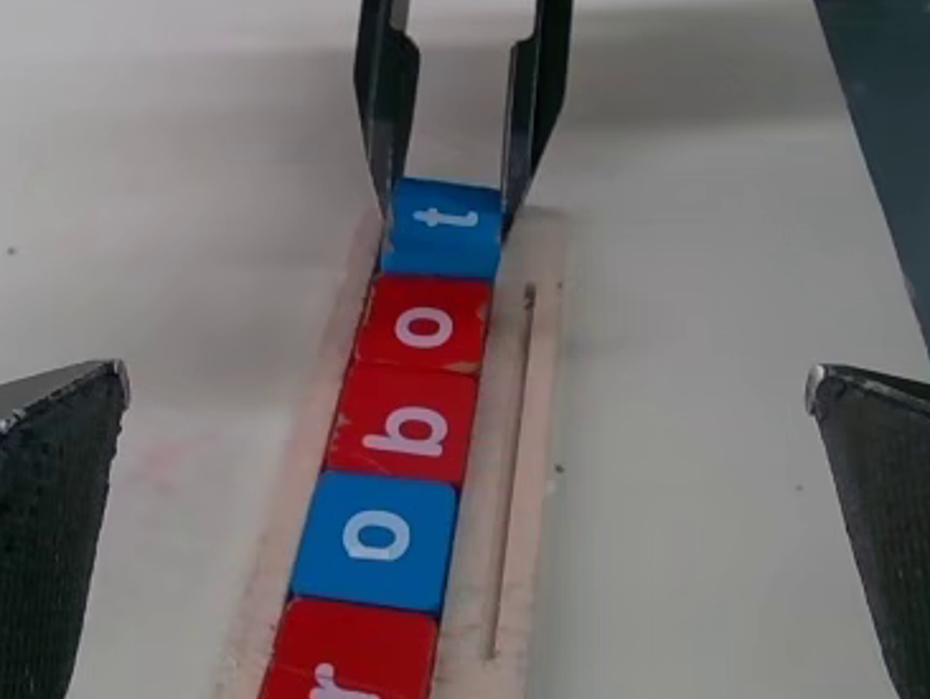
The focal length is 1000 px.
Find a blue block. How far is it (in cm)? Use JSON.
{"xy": [374, 545], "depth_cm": 21.0}
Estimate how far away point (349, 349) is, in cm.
25.3
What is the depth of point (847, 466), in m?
0.09
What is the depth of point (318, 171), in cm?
30.2
